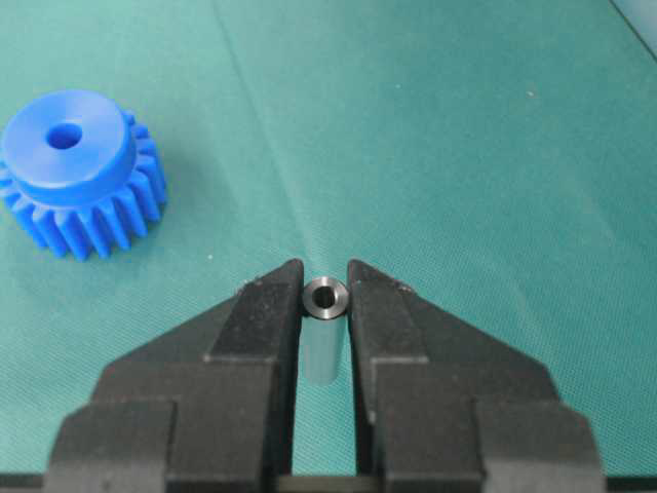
(1) How far is the surface at <227, 154> from where the picture was taken?
Solution: 31.5 cm.
(2) How far is the surface at <470, 239> from where the picture was taken?
Solution: 29.6 cm.
(3) How far is the surface at <511, 207> from where the picture was taken?
Solution: 30.5 cm.
(4) How far is the surface at <78, 370> from where the picture was taken?
Solution: 25.9 cm.
(5) How far is the surface at <374, 121> from where the picture was taken?
Solution: 32.9 cm.
(6) How far is the surface at <61, 190> from where the picture was taken?
Solution: 25.3 cm.
(7) Guess how far the surface at <267, 223> is from the lens.
Solution: 29.7 cm.
